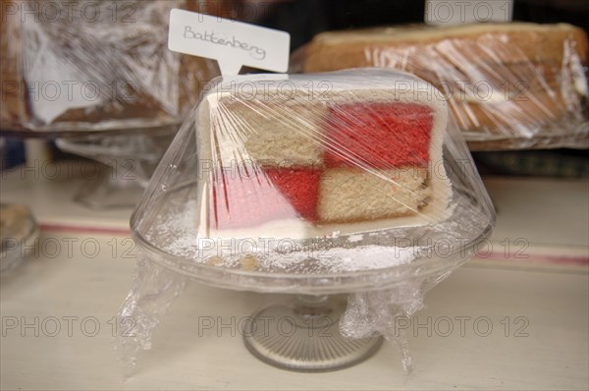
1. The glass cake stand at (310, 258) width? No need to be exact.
8 in
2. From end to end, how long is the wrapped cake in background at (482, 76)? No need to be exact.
8 in
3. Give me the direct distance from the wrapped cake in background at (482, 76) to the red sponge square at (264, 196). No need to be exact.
8 in
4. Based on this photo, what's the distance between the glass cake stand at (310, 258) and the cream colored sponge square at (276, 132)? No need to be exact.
3 in
